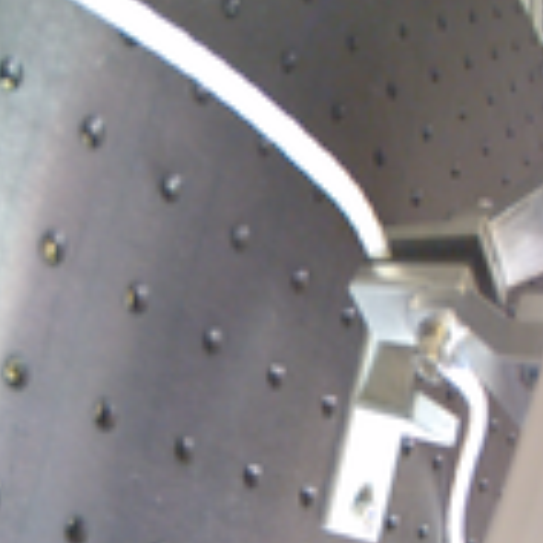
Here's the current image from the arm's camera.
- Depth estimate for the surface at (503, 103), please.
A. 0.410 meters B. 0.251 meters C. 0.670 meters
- B
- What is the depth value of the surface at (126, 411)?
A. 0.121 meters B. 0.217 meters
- A
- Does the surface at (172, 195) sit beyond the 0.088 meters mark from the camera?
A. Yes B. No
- A
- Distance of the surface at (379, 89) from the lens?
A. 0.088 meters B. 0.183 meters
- B
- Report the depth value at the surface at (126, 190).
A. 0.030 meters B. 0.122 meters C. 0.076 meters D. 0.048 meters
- B
